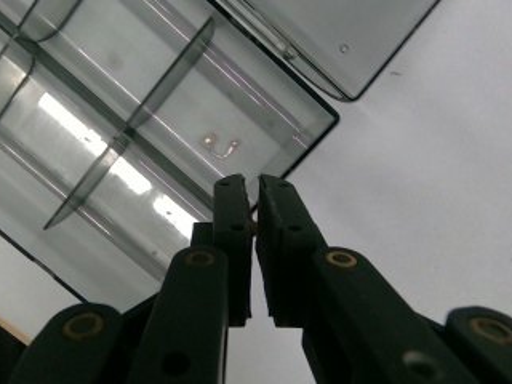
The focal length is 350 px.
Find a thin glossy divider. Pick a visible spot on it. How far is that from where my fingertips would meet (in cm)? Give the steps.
Where the fingertips would meet: at (249, 218), depth ~ 11.2 cm
Thin glossy divider: at (191, 55), depth ~ 15.7 cm
Ahead = object depth - fingertip depth = 15.7 - 11.2 = 4.5 cm
Right of the fingertips ~ -2.2 cm
Down from the fingertips ~ -7.1 cm
Distance = sqrt(ahead**2 + right**2 + down**2) = sqrt(4.5**2 + (-2.2)**2 + (-7.1)**2) = 8.7 cm
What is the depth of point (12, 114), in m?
0.172
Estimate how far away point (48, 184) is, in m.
0.179
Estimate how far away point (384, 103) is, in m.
0.161
